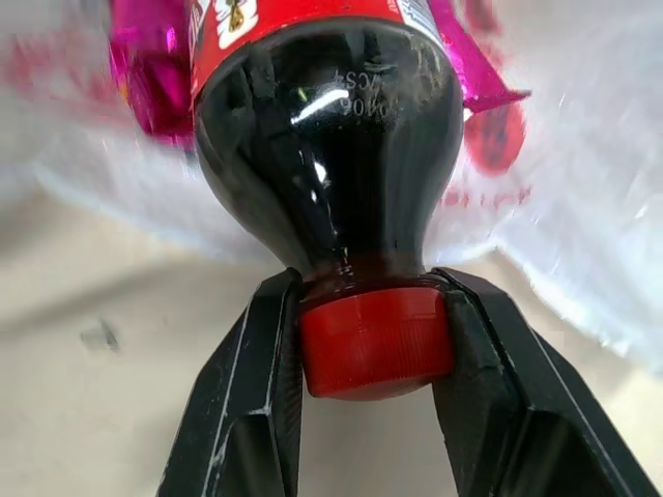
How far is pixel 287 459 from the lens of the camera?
0.213 ft

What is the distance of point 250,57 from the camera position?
0.263ft

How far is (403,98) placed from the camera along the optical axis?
8.0 centimetres

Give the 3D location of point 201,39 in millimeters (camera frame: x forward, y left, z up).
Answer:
(96, 29, 49)

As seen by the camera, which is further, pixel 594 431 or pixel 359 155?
pixel 359 155

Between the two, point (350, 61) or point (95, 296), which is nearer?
point (350, 61)

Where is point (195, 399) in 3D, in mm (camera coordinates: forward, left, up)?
(61, 20, -23)

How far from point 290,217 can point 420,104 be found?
0.035 metres

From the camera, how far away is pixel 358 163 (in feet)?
0.253

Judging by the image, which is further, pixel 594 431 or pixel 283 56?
pixel 283 56

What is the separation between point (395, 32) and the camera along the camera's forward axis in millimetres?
81

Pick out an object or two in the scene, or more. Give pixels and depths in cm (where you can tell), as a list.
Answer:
- dark cola bottle (326, 144): 7.6 cm
- magenta packet (151, 63)

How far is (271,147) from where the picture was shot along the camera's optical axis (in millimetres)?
78

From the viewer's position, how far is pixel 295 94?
0.077 m

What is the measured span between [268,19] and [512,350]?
7.7cm

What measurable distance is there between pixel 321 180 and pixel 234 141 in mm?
20

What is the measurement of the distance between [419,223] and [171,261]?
84mm

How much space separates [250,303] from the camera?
77 mm
